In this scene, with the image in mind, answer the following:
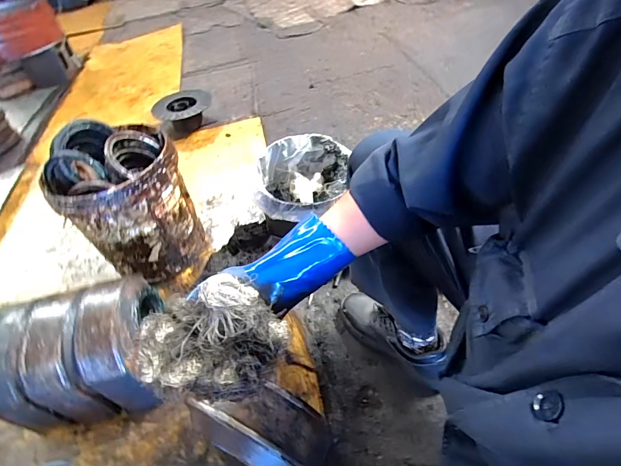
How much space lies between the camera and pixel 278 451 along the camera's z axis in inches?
18.82

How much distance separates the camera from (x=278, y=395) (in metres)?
0.509

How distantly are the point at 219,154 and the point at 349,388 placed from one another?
931mm

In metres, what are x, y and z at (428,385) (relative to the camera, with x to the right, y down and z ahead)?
(0.229, 0.300, 0.711)

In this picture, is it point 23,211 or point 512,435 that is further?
point 23,211

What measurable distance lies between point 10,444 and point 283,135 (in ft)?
3.897

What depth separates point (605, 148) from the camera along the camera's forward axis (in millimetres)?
221

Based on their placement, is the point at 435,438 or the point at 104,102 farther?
the point at 104,102

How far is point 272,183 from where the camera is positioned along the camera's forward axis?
1.013m

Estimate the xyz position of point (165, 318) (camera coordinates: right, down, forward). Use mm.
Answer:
(-166, 97, 394)

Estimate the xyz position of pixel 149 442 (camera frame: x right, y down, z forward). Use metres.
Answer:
(-0.320, 0.414, 0.687)

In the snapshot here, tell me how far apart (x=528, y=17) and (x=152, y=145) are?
2.640 feet

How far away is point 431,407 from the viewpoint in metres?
0.688

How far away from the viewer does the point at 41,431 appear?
0.701 m

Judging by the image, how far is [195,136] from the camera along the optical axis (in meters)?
1.389

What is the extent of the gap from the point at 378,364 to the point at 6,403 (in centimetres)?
69.0

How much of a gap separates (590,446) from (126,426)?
0.776 metres

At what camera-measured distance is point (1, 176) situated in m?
1.250

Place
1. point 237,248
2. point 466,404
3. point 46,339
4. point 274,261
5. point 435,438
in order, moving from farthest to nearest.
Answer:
1. point 237,248
2. point 435,438
3. point 46,339
4. point 274,261
5. point 466,404

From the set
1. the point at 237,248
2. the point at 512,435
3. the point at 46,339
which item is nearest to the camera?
the point at 512,435

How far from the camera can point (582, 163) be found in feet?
0.771

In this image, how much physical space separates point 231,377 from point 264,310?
0.080m

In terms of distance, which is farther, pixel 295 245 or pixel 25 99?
pixel 25 99
